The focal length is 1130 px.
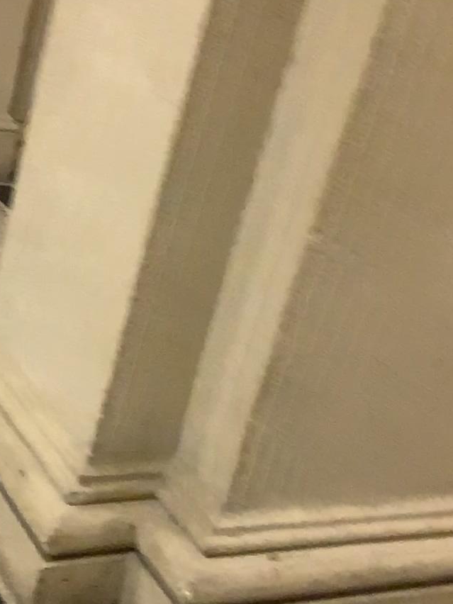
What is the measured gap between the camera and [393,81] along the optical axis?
1.77 metres

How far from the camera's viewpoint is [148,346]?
6.46ft

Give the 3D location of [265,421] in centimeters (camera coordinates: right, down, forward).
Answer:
(7, 20, 195)

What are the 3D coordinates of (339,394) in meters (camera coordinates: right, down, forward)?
(0.20, 0.16, 2.02)

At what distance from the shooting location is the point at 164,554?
6.39 feet

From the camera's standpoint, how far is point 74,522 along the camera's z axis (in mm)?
1956

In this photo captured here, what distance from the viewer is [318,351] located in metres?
1.94

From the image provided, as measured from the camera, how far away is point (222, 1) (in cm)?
176

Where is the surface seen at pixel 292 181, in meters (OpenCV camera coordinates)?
(0.10, -0.19, 1.83)

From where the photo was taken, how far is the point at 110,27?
1.97m

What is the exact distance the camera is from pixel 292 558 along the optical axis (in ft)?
6.73

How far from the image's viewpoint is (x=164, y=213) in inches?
73.3
